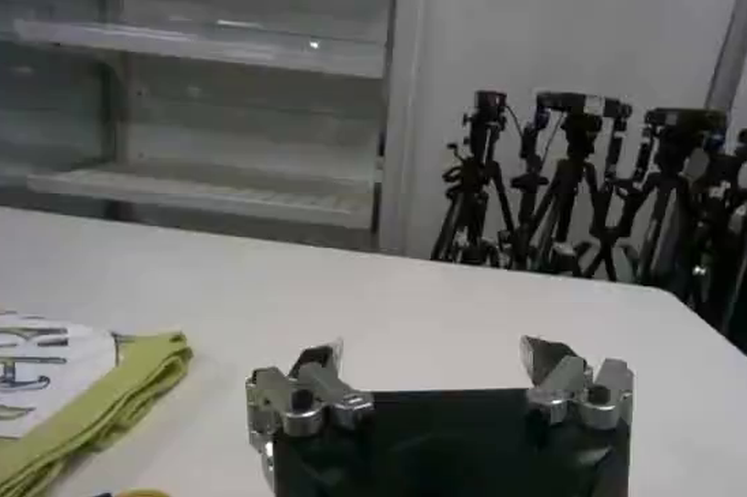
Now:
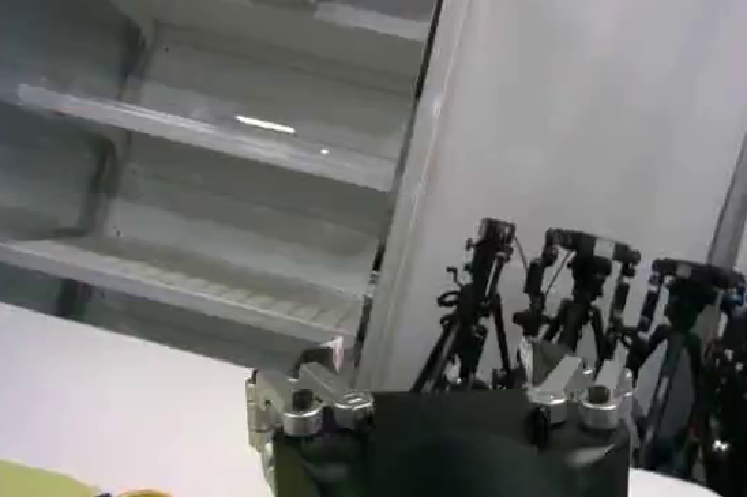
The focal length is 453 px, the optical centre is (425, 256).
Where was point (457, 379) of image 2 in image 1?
[466, 243]
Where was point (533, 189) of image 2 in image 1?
[525, 55]
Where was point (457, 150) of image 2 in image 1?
[445, 24]
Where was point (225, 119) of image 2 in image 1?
[211, 26]
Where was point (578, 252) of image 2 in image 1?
[570, 113]
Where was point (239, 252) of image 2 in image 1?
[253, 158]
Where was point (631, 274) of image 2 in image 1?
[623, 128]
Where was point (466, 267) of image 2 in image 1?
[465, 141]
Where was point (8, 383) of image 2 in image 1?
[119, 268]
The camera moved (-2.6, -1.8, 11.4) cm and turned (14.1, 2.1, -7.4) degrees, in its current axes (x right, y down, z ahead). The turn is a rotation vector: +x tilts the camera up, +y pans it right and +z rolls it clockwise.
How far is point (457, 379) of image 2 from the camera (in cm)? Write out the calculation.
Same point in image 1: (466, 243)
Lens distortion: small
Without the rotation = (466, 243) rotated by (-14.1, -2.1, 7.4) degrees = (444, 360)
Parallax in y = 360 − 379 = -19 px
Pixels from centre = 360 − 256 = 104 px
Depth = (focal length × move down − pixels from centre × move ahead) ÷ parallax = (453 × (-1.8) − 104 × 11.4) ÷ (-19) = (-815.4 − 1185.6) ÷ (-19) = -2001 ÷ (-19) = 105.3 cm
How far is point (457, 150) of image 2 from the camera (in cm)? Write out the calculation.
Same point in image 1: (445, 24)
Lens distortion: small
Without the rotation = (445, 24) rotated by (-14.1, -2.1, 7.4) degrees = (448, 154)
Parallax in x = 448 − 457 = -9 px, too small to triangulate
Depth by eye ≈ 151.4 cm
